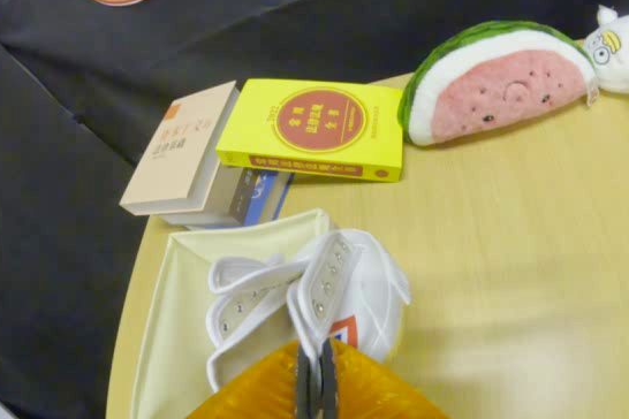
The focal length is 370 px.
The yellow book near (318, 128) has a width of 26 cm.
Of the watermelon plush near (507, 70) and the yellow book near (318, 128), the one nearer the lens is the watermelon plush.
